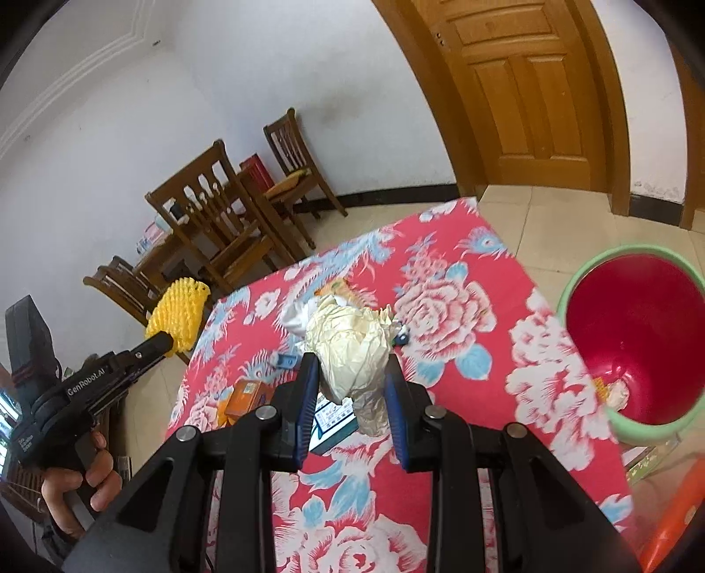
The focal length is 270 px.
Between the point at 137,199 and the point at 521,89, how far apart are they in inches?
116.48

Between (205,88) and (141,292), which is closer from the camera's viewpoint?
(141,292)

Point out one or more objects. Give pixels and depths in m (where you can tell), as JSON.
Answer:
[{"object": "orange box", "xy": [247, 396]}, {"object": "crumpled cream paper wad", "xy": [349, 339], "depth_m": 0.116}, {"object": "net", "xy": [179, 314]}]

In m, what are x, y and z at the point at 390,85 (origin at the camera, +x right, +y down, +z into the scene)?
(0.208, -1.072, 1.094)

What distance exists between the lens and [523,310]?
0.751 feet

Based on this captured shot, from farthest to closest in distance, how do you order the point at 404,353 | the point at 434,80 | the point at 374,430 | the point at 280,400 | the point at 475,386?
the point at 434,80 > the point at 404,353 > the point at 475,386 > the point at 374,430 > the point at 280,400

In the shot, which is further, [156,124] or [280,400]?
[156,124]

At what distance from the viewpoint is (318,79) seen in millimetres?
1264

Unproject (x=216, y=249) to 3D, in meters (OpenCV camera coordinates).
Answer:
(-0.629, -0.201, 1.151)

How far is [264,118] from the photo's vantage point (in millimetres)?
1756

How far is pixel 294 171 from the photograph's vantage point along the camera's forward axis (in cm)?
189.7

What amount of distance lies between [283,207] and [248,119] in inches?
41.19

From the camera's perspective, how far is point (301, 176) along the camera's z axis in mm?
1813

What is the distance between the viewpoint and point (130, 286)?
1488 millimetres

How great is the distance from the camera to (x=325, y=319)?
0.418ft

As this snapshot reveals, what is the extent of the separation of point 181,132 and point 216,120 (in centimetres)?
37.5

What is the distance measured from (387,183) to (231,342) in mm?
1546

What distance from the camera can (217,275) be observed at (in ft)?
3.722
